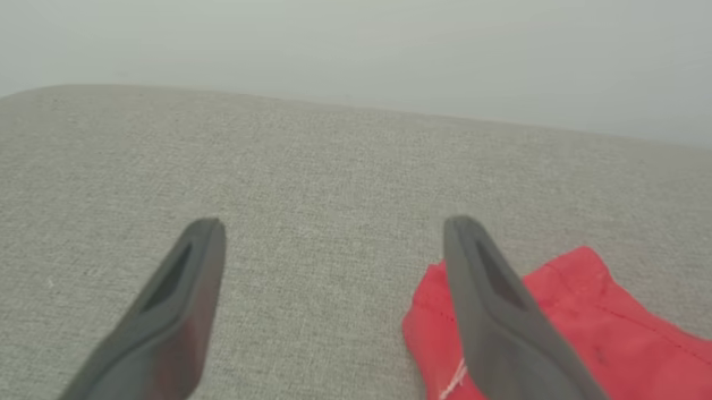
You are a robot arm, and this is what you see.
Measured from the camera, the point at (354, 133) is 0.418m away.
The depth of the point at (502, 326) is 0.080m.
The scene depth at the point at (694, 144) is 0.610m.
From the viewpoint of this photo, the point at (700, 216) is 0.337m away.
Of the point at (112, 47) and the point at (390, 385), the shallower in depth is the point at (390, 385).
